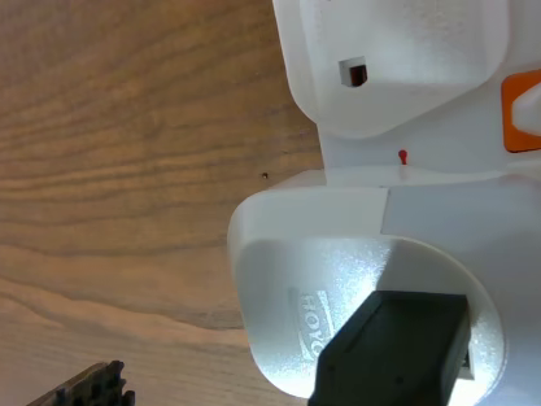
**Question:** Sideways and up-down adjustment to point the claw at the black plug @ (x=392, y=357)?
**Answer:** Right: 1 cm; up: 3 cm

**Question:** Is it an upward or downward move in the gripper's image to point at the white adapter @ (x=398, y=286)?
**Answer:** Up

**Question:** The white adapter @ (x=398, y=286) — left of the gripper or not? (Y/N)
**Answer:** N

